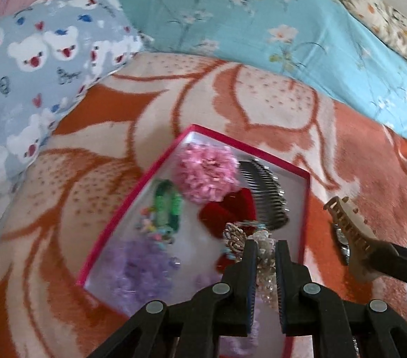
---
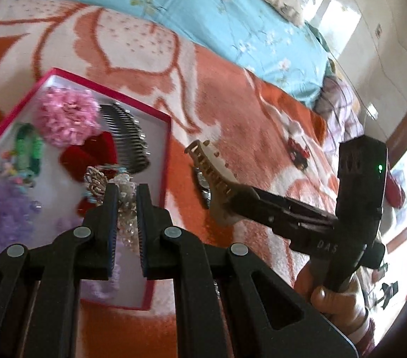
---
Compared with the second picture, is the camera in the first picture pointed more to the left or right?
left
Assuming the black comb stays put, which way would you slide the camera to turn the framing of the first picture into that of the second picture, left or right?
right
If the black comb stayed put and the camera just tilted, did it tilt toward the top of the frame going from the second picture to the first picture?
yes
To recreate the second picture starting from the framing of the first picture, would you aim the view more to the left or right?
right
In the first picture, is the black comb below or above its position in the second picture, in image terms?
below
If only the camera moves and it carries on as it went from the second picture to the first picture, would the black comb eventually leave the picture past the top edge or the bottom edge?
the bottom edge
